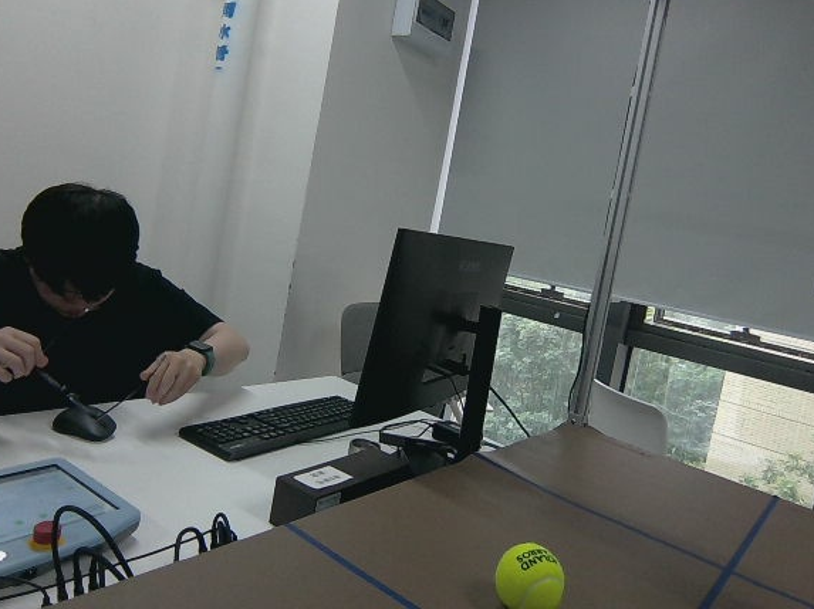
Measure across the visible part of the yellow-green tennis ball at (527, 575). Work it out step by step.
Actual size ≈ 6.5 cm
Opposite edges: (496, 575), (563, 575)
Size in the image = 563 - 496 = 67 px
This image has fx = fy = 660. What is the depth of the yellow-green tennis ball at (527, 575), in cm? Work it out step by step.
Depth = focal length × actual size / size in the image = 660 × 6.5 / 67 = 64.0 cm
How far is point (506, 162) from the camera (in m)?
2.914
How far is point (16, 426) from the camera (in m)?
1.093
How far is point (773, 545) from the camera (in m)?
0.947
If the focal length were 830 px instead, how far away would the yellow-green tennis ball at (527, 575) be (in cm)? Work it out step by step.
Depth = focal length × actual size / size in the image = 830 × 6.5 / 67 = 80.5 cm
